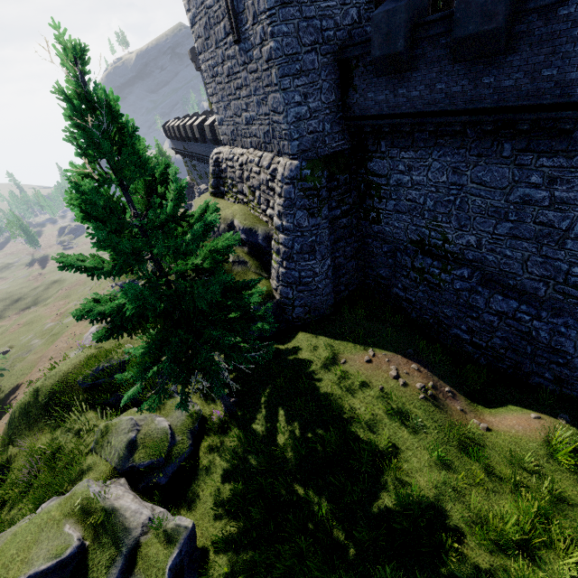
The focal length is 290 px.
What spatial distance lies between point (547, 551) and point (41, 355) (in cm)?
5518

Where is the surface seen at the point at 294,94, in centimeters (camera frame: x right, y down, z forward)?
(24, -811, 1204)

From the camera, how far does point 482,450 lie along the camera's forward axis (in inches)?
356

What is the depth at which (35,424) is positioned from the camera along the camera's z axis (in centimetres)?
1413

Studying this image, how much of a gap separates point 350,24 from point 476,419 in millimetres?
16204

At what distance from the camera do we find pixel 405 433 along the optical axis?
380 inches

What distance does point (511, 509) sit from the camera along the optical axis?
24.6 feet

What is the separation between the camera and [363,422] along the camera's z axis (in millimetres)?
10328

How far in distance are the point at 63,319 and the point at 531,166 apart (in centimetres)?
6569

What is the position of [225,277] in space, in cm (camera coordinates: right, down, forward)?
(-164, -29, 746)

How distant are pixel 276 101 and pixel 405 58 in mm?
5241

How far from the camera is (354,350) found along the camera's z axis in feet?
42.9

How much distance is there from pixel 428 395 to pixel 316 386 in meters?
4.24

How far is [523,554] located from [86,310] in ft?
40.8

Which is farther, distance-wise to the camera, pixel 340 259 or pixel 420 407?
pixel 340 259

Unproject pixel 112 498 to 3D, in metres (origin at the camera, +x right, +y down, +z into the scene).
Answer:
(-5.55, 6.57, 9.08)

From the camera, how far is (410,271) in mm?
14648

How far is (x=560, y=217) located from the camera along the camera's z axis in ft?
30.2

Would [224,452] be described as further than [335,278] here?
No

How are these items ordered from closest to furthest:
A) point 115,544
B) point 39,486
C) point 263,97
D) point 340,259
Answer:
point 115,544 → point 39,486 → point 263,97 → point 340,259

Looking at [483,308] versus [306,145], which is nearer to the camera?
[483,308]

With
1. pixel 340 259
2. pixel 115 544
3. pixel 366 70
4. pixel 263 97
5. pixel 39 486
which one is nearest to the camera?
pixel 115 544

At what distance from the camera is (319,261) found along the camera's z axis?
14.6 meters
